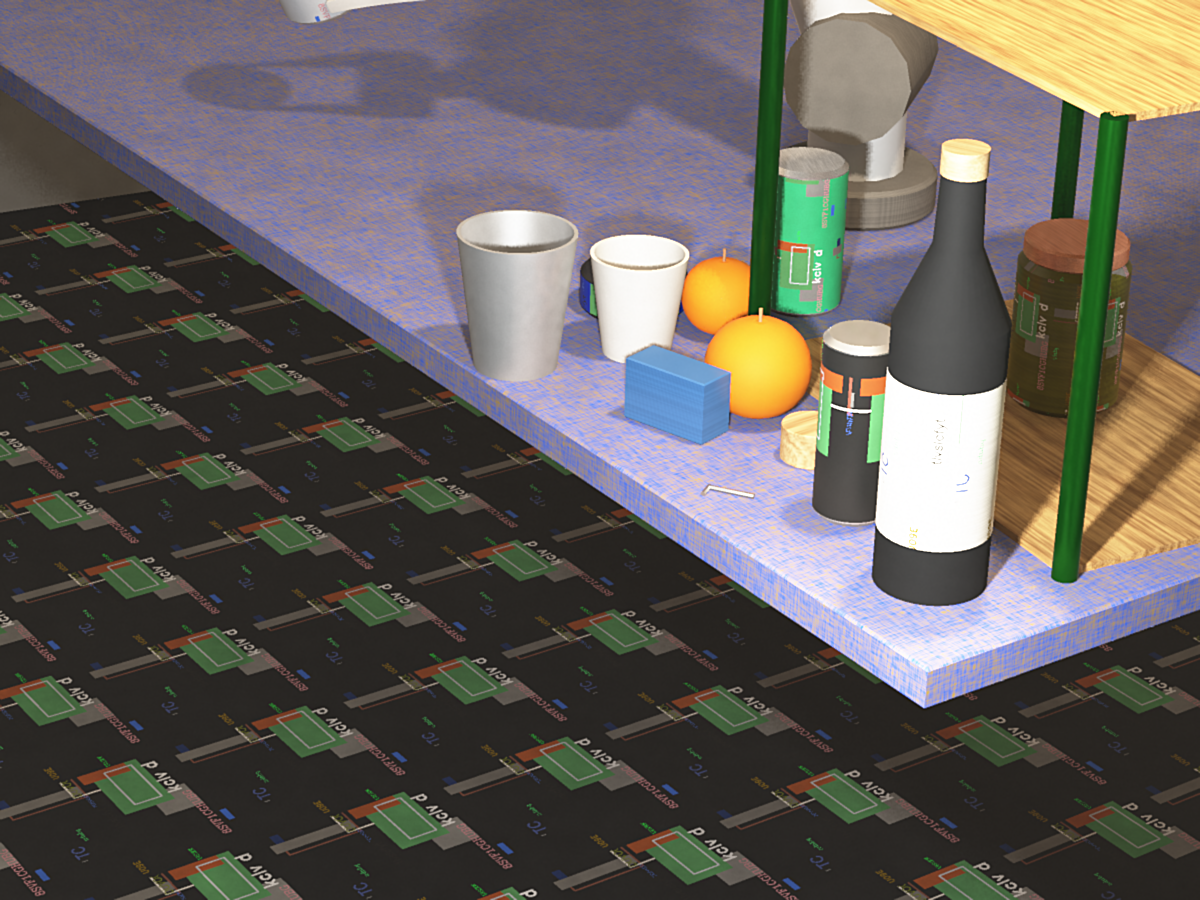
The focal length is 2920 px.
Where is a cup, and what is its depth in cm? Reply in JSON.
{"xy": [516, 290], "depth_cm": 214.9}
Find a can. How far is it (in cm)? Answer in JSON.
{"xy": [809, 232], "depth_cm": 228.0}
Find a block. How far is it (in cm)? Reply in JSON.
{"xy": [677, 394], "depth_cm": 209.8}
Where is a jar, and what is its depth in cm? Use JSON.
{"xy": [1057, 317], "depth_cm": 210.7}
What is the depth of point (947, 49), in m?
2.947
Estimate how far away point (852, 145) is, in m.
2.484
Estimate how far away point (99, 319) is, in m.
4.330
